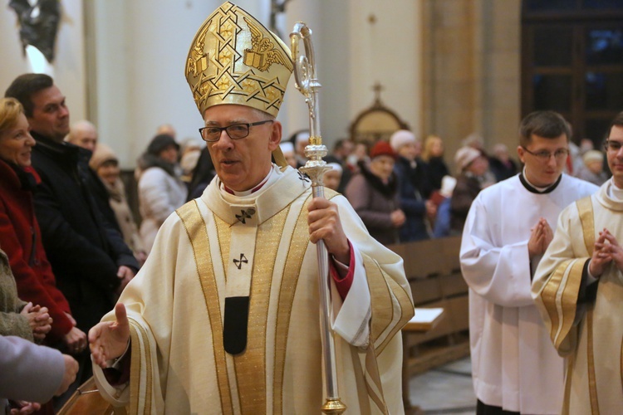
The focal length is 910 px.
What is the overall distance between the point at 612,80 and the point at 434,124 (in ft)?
12.0

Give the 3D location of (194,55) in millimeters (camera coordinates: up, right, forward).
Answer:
(564, -432, 3350)

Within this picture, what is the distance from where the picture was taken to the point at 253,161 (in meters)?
3.22

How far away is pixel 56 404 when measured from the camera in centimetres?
449

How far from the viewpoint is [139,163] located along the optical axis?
304 inches

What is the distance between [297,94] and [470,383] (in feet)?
25.7

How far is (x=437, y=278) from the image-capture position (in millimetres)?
8953

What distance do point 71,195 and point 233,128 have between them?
1950mm

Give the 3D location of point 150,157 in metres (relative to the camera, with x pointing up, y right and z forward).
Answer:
(0.42, -1.34, 7.54)

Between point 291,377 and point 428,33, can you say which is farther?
point 428,33

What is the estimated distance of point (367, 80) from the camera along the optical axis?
17.3 m

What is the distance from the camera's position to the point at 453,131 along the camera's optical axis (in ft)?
54.6

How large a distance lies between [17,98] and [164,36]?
241 inches

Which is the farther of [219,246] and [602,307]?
[602,307]

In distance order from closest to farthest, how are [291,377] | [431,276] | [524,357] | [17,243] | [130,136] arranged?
[291,377], [17,243], [524,357], [431,276], [130,136]

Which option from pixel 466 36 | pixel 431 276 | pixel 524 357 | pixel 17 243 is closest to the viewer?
pixel 17 243

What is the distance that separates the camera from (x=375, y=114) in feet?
54.6

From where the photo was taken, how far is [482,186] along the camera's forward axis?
8.89 meters

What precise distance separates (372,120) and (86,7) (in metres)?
6.75

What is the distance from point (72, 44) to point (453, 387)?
19.8 ft

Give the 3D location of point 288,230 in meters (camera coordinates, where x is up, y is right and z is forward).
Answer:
(-0.08, -0.08, 3.33)

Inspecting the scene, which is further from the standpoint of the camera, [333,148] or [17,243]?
[333,148]

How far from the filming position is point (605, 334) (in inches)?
163
